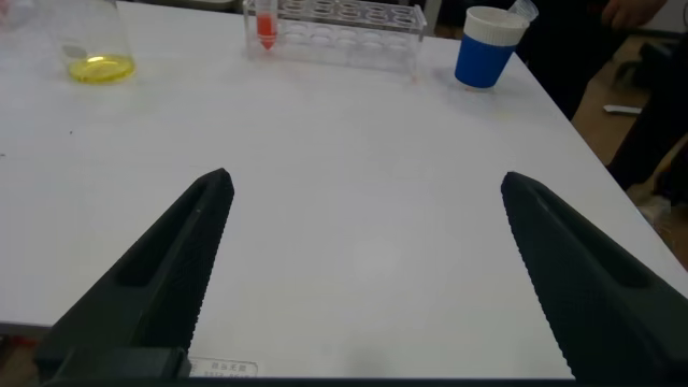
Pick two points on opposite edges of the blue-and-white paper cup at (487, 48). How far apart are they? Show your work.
Physical size ≈ 6.4 cm
Endpoints: (462, 43), (512, 53)
Size in the image = √((512 − 462)² + (53 − 43)²) = 51 px
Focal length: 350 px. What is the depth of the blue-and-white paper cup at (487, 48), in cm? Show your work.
Depth = focal length × physical size ÷ size in the image = 350 × 6.4 ÷ 51 = 43.9 cm
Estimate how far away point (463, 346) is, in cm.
22.6
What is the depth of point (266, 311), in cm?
23.1
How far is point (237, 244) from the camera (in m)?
0.267
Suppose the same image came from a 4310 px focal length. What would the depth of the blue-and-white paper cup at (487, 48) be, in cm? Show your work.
Depth = focal length × physical size ÷ size in the image = 4310 × 6.4 ÷ 51 = 540.9 cm
